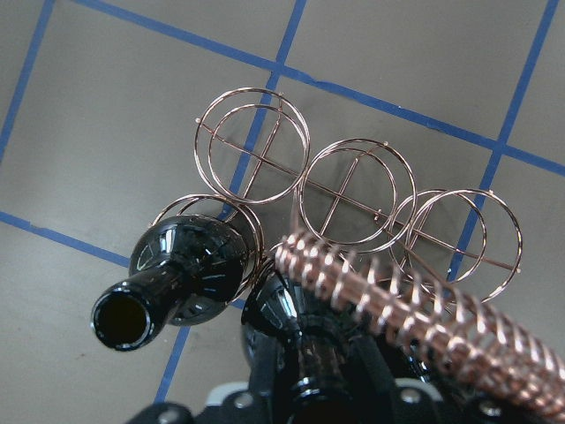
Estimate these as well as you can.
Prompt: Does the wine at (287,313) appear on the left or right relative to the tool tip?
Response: Left.

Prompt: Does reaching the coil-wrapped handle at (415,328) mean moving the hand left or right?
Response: Right.

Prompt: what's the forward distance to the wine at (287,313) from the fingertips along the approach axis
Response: About 1.4 inches.

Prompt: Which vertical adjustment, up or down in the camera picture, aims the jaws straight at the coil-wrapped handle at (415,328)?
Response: Up.

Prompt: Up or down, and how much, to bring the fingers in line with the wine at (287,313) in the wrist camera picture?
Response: Up 0.3 inches.

